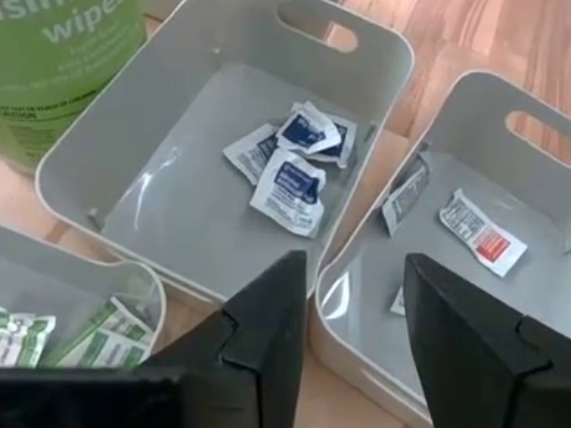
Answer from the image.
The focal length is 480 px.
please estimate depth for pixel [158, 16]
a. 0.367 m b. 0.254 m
a
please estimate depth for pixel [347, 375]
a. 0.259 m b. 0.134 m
a
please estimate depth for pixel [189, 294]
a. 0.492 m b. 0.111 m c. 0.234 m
c
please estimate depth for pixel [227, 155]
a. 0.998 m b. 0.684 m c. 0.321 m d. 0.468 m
c
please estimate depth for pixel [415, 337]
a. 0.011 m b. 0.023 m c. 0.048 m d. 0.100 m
d
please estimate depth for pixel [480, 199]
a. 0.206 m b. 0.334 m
b
